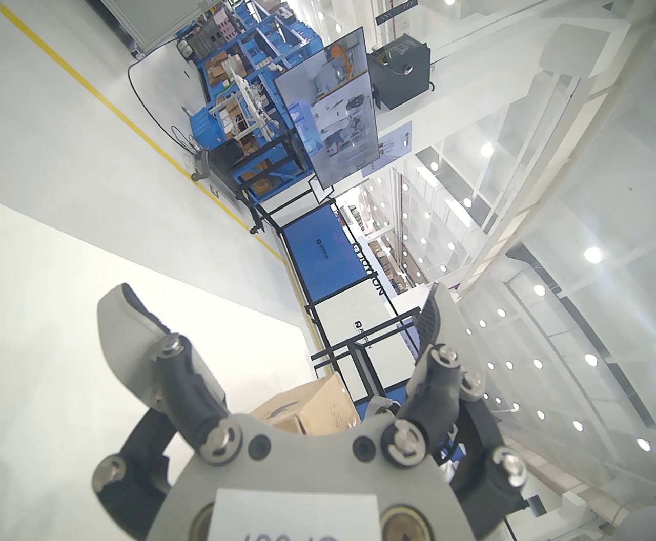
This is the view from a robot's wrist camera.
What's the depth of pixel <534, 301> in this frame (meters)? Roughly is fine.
Estimated at 4.3 m.
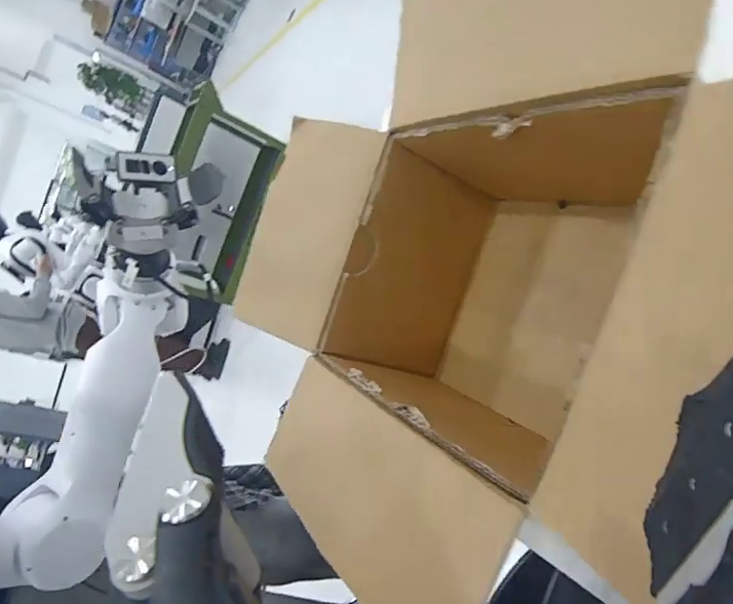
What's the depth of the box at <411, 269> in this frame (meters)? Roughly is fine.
Estimated at 0.5 m.
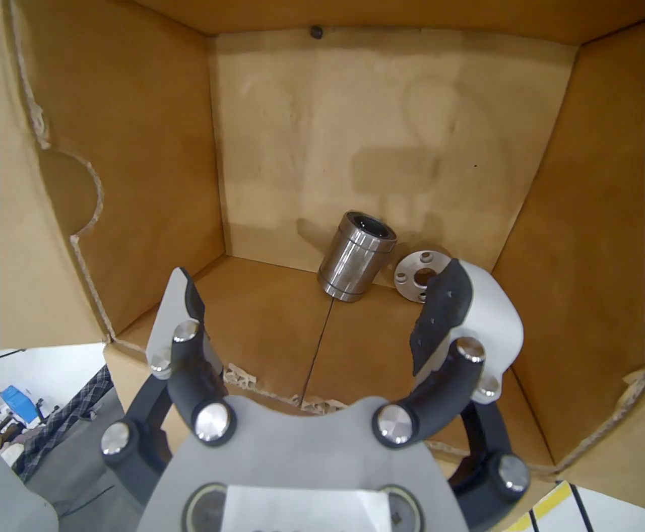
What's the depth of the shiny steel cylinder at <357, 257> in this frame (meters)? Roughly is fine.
Estimated at 0.2 m.
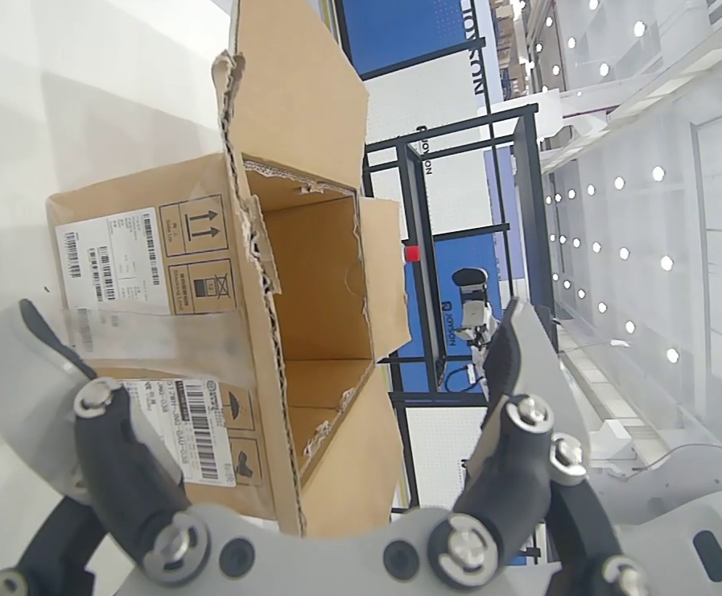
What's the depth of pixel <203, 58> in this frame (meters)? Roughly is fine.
Estimated at 0.4 m.
